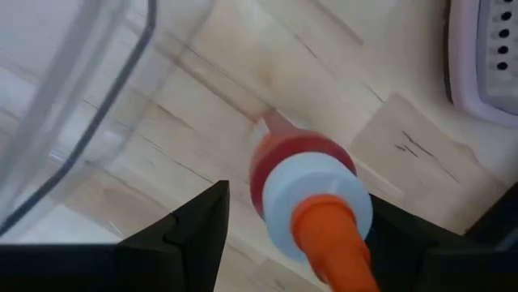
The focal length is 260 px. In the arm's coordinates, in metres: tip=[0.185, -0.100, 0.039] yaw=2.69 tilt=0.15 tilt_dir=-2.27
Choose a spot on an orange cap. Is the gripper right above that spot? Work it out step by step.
Orange cap: pixel (330, 231)
Going straight down, the gripper lands at: (285, 192)
Offset right in the image: about 0.003 m
Offset up in the image: about 0.012 m (measured parallel to the ground, though from here the point appears below the landing spot)
Image right, in the arm's axes = (cos(yaw), sin(yaw)) = (cos(2.69), sin(2.69)) = (-0.900, 0.436)
Image up, in the arm's axes = (-sin(yaw), cos(yaw)) = (-0.436, -0.900)
Move = offset right * image right + offset up * image up = 0.003 * (-0.900, 0.436) + 0.012 * (-0.436, -0.900) = (-0.008, -0.009) m
Target = tip + move = (0.185, -0.100) + (-0.008, -0.009) = (0.177, -0.109) m
Length of the move = sqrt((-0.008)^2 + (-0.009)^2) = 0.012 m
Lined up (within 0.02 m)? 0.012 < 0.02, so yes
